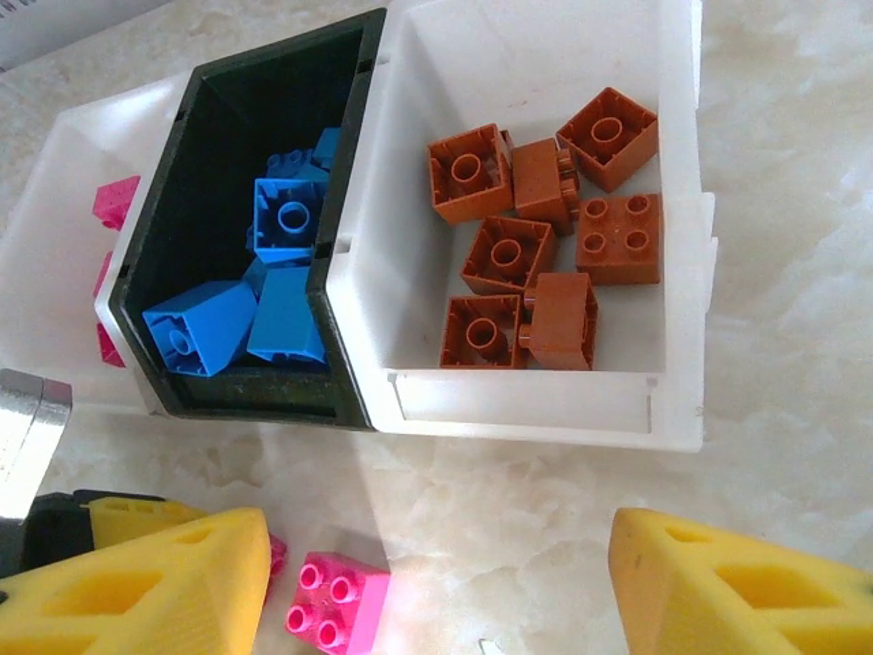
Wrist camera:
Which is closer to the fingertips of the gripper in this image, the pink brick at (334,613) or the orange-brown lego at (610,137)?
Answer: The pink brick.
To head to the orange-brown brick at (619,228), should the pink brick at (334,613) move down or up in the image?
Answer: Up.
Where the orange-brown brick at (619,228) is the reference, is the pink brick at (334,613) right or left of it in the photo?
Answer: Left.
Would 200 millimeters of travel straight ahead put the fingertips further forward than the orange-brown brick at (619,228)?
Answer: Yes.
